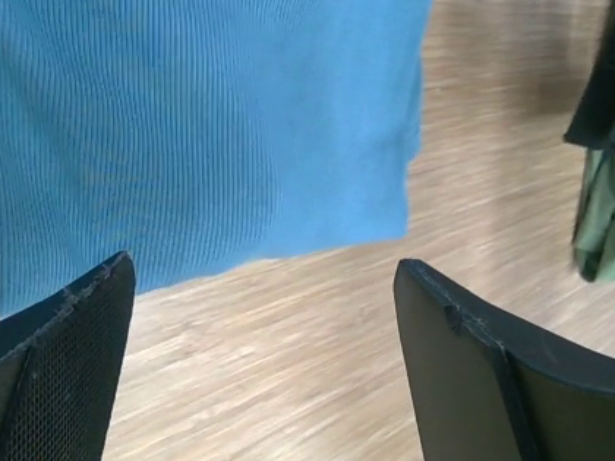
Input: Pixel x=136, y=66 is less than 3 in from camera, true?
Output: No
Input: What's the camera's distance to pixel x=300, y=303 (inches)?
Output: It's roughly 11.1 in from the lens.
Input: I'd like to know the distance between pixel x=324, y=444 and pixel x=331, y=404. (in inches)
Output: approx 0.9 in
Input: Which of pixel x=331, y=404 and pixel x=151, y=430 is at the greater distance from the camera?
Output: Pixel x=331, y=404 is further away.
